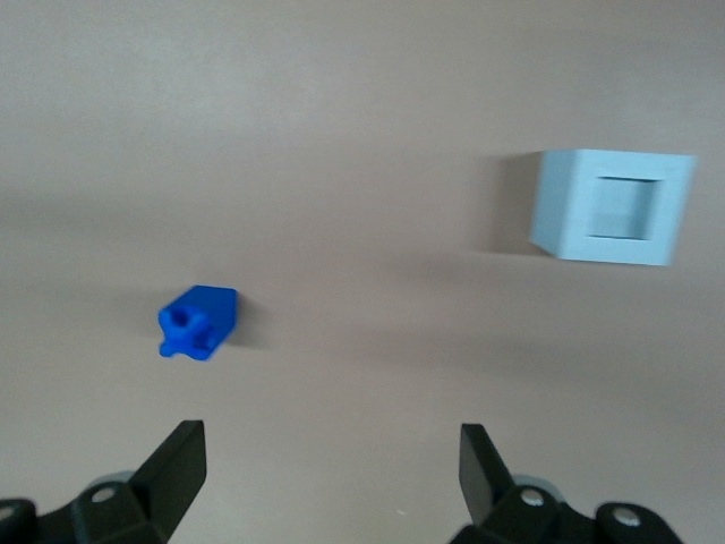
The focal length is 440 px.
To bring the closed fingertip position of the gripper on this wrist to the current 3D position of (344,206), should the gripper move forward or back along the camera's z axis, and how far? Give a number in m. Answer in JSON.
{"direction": "forward", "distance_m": 0.285}

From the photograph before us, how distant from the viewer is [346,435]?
506mm

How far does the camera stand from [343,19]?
39.8cm

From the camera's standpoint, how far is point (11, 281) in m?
0.47

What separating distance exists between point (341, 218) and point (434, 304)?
133 mm

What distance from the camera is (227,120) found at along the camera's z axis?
0.42 metres

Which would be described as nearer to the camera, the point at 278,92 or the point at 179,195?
the point at 278,92

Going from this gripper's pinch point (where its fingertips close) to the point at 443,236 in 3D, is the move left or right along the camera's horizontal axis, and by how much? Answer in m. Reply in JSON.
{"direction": "right", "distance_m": 0.087}

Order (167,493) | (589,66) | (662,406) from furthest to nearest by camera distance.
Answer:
1. (662,406)
2. (589,66)
3. (167,493)

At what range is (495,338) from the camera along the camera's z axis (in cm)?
47.1

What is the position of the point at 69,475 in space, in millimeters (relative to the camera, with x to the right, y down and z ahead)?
(-363, 247, 527)

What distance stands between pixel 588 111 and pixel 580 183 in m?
0.11

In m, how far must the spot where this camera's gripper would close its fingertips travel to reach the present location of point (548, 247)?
0.31

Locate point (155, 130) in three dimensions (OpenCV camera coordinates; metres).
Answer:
(-0.208, -0.139, 0.426)

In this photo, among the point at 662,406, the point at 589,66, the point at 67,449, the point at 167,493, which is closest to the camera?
the point at 167,493

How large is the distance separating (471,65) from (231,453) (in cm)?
49.6

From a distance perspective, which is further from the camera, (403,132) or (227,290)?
(227,290)

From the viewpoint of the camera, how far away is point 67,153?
43.3cm

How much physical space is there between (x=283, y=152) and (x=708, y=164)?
41.4 centimetres

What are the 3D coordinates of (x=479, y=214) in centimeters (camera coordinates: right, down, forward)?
(11.2, -5.8, 43.8)

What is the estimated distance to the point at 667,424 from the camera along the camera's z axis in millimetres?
491

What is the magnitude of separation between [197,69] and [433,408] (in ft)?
1.40

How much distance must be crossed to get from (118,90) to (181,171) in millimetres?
95

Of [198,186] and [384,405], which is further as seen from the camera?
[384,405]

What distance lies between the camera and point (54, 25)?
405 mm

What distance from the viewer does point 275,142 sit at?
42.6 centimetres

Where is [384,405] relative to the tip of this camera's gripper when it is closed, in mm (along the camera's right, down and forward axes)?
(29, 97, 340)
